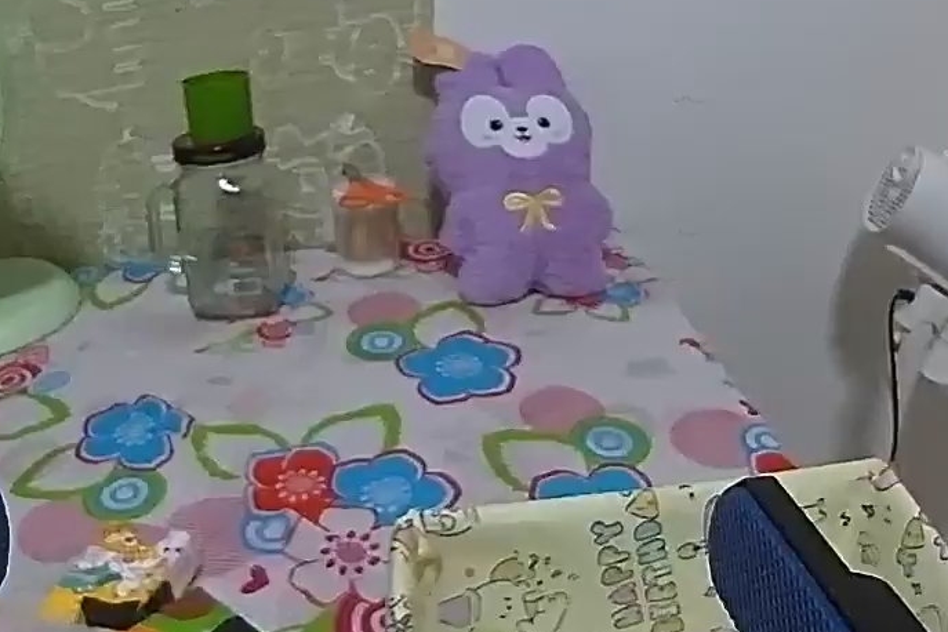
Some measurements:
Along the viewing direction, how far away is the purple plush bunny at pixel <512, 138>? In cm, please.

Roughly 65.7 cm

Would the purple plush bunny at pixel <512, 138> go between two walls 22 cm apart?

Yes

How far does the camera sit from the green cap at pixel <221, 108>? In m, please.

Roughly 0.615 m

